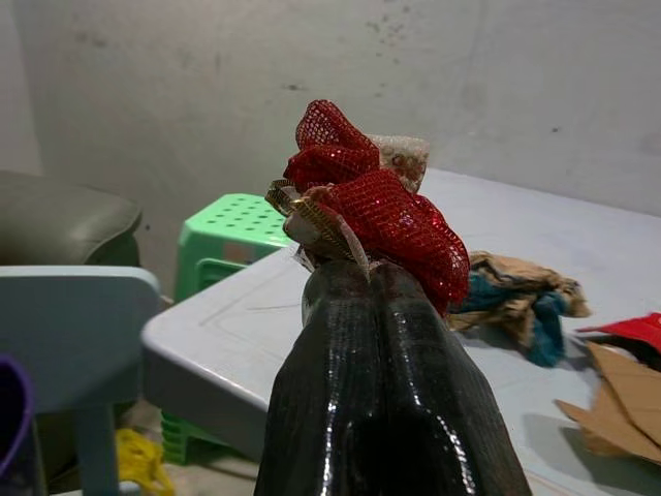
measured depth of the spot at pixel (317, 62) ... 93.1 cm
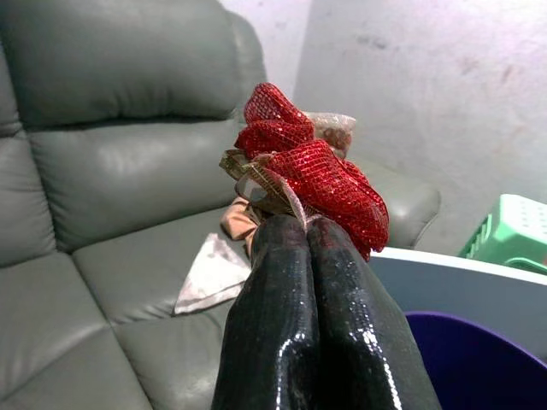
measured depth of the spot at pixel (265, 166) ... 10.7 cm
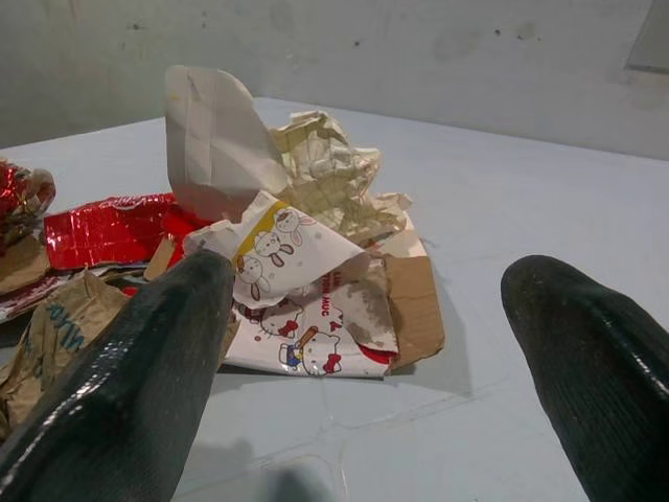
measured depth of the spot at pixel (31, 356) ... 16.1 cm
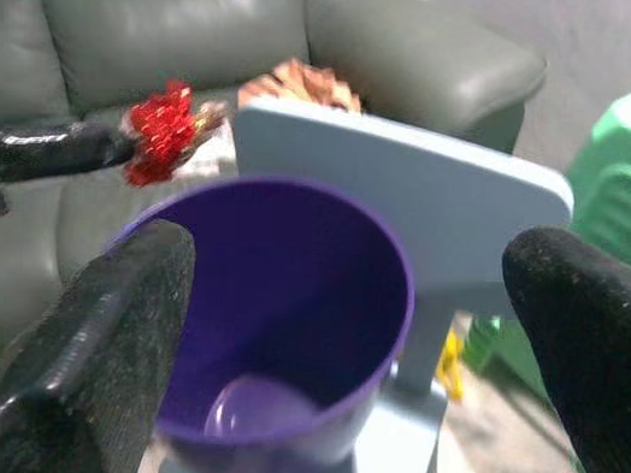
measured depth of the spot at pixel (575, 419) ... 8.0 cm
